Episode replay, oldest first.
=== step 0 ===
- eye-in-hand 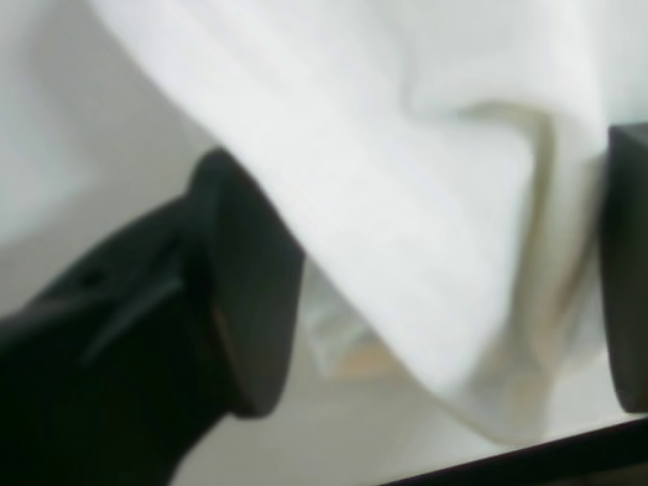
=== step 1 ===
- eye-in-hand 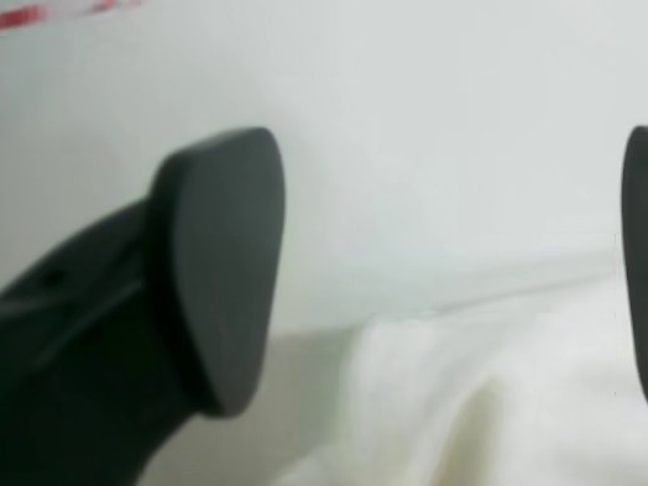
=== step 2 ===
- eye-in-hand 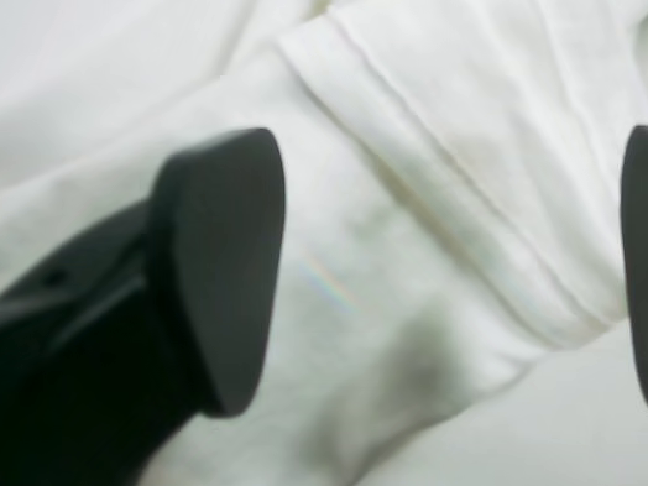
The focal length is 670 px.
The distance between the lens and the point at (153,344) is 8.9 centimeters.
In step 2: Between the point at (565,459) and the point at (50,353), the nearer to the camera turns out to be the point at (50,353).
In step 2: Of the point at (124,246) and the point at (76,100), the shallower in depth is the point at (124,246).
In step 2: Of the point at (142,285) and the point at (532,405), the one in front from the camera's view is the point at (142,285).
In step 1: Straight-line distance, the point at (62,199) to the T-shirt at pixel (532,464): 23.4 centimeters.
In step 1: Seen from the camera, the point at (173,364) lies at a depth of 9.2 centimeters.
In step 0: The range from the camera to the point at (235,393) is 9.5 centimeters.
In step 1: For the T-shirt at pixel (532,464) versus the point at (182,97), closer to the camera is the T-shirt at pixel (532,464).
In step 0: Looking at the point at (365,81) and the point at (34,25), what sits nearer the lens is the point at (365,81).
